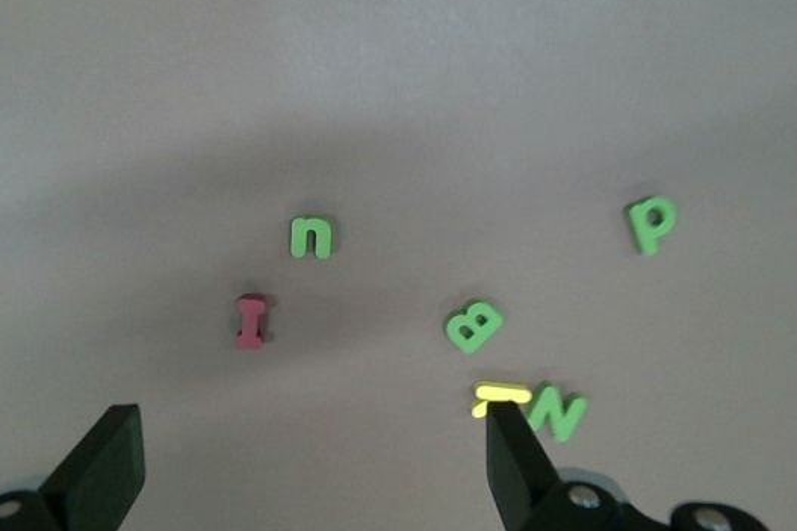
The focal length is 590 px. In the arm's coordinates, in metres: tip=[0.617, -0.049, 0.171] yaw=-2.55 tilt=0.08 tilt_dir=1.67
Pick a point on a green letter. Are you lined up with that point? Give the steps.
Green letter: at (301, 226)
Where the gripper would land: (343, 247)
Error right in the image ~ -0.022 m
Error up in the image ~ 0.015 m
Image right, in the arm's axes = (cos(yaw), sin(yaw)) = (cos(-2.55), sin(-2.55)) = (-0.830, -0.558)
Image up, in the arm's axes = (-sin(yaw), cos(yaw)) = (0.558, -0.830)
Move = error right * image right + error up * image up = -0.022 * (-0.830, -0.558) + 0.015 * (0.558, -0.830) = (0.027, 0.000) m
Target = tip + move = (0.617, -0.049) + (0.027, 0.000) = (0.644, -0.049) m
Distance to move = sqrt(0.027**2 + 0.000**2) = 0.027 m
Lined up (within 0.02 m)? 0.027 >= 0.02, so no
